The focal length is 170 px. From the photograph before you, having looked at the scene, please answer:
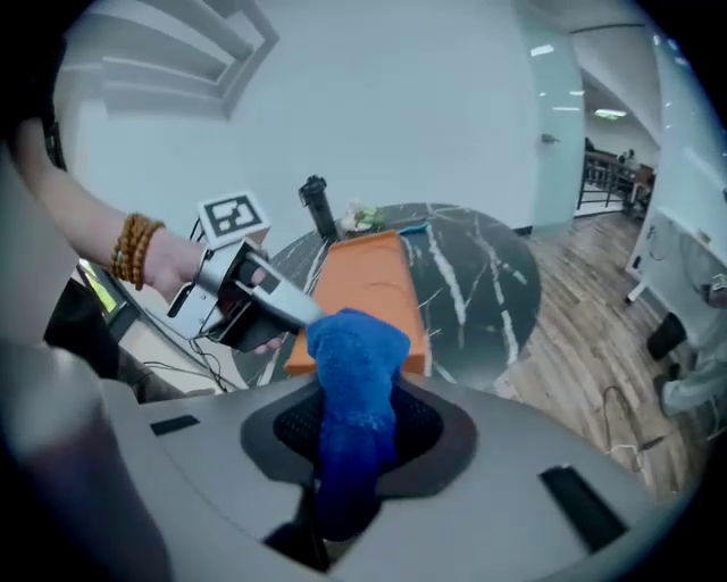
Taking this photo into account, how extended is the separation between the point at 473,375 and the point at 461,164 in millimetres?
1430

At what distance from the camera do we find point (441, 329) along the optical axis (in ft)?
0.739

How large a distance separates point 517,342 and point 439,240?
0.974 ft

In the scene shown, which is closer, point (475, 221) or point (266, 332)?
point (266, 332)

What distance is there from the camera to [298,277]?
1.446 ft

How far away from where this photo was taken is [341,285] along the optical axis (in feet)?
0.783

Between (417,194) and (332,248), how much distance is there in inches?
43.02

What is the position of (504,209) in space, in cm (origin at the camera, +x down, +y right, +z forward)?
(-70.7, 127.5, 121.4)

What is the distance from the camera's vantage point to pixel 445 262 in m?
0.331

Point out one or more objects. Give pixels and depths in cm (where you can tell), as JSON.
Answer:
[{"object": "cloth", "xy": [354, 365]}, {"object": "box", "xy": [366, 279], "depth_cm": 23.4}]

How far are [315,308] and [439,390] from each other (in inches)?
5.49

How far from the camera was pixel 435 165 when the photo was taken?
1003mm

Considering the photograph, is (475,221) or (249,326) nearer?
(249,326)

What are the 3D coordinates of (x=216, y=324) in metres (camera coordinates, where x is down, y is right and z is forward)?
(0.036, -0.144, 0.135)

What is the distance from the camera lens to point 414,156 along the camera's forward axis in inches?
37.94

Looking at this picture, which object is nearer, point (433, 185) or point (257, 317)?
point (257, 317)

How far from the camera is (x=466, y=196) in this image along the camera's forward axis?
1.147 m

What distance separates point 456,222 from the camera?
45.6 centimetres
